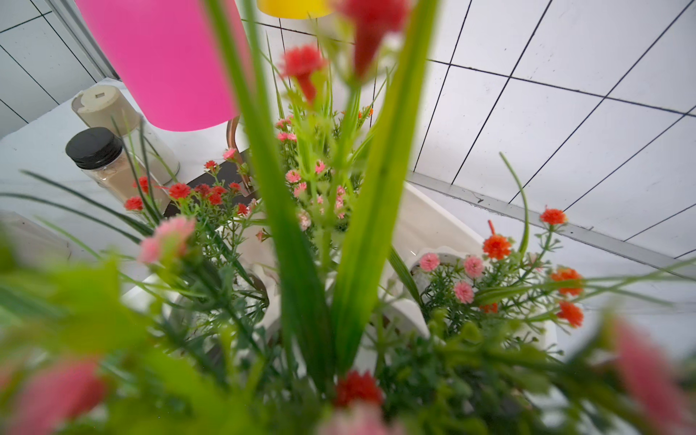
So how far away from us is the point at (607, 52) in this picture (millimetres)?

199 mm

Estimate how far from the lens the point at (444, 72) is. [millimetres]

261 mm

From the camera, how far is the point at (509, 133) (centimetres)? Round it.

27 cm

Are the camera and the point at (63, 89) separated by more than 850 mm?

nope

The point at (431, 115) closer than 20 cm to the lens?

nope

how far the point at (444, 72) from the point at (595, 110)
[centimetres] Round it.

14 cm

